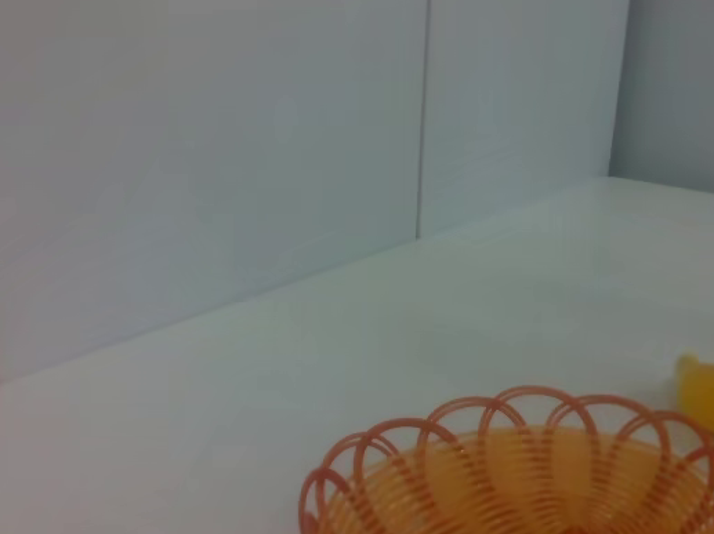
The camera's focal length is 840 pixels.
- In terms of distance to the camera, which is greater: pixel column 79, row 25 or pixel column 431, row 275?
- pixel column 431, row 275
- Find the depth of pixel column 484, row 211.
- 0.803 meters
- How much distance separates the camera from pixel column 507, row 480?
- 0.354 meters
- Judging from the image, how far is pixel column 264, row 86 from pixel column 384, row 26?
- 0.125 meters
- Work out whether pixel column 264, row 86 or pixel column 33, row 124 is the more distant one.
- pixel column 264, row 86
- Please compute the straight-line distance between pixel column 507, row 480 and pixel column 33, row 124.
- 0.301 meters
